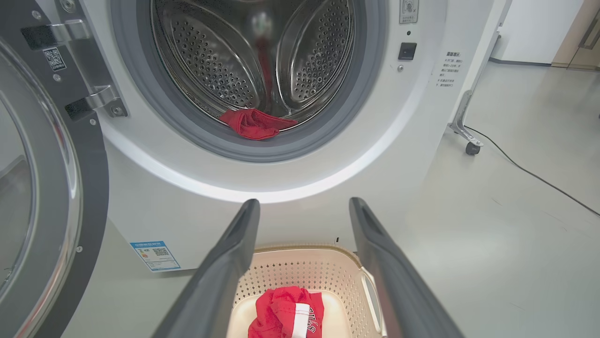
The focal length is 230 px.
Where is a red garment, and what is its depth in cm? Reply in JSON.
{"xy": [282, 310], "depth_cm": 39.5}
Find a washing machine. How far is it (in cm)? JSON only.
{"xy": [128, 72], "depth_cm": 27.6}
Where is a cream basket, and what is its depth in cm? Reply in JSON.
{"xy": [319, 268], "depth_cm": 46.5}
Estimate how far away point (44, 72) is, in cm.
20.0
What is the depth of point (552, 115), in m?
1.279
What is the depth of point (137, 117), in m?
0.310
